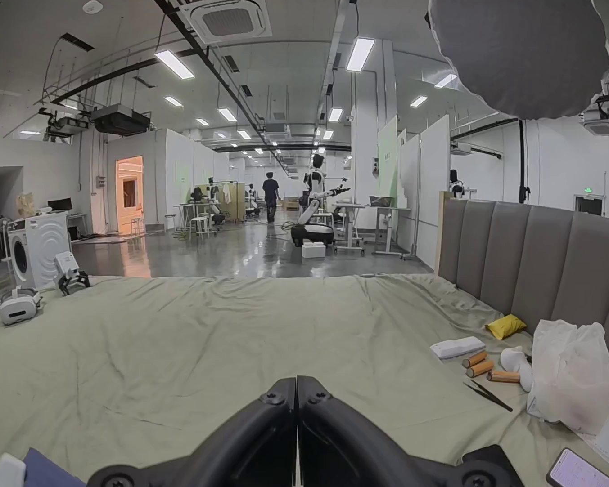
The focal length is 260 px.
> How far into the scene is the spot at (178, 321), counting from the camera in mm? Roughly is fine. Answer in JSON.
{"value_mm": 641}
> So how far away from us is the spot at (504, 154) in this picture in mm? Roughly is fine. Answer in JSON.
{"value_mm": 6102}
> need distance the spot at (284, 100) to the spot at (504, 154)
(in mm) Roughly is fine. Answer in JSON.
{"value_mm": 7023}
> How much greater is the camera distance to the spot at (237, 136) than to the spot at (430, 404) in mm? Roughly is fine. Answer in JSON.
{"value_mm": 6960}
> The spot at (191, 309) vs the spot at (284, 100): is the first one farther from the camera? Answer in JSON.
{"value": false}
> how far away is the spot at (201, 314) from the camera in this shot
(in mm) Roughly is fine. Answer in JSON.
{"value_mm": 686}
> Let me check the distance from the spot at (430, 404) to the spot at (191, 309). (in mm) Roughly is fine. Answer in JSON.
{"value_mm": 685}
